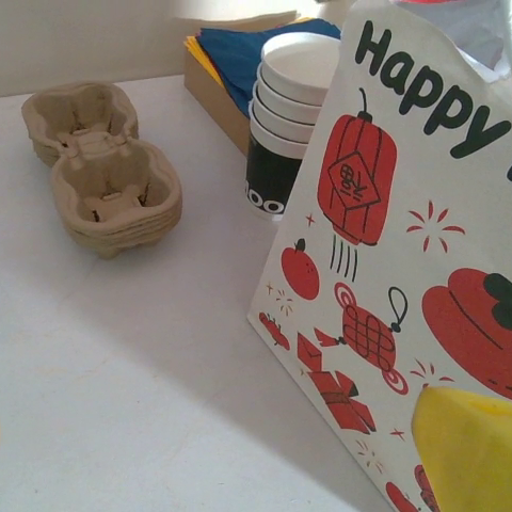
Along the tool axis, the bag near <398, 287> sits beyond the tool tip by 98 millimetres.
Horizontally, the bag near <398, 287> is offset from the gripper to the right.
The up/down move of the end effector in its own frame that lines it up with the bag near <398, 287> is 24 millimetres down.
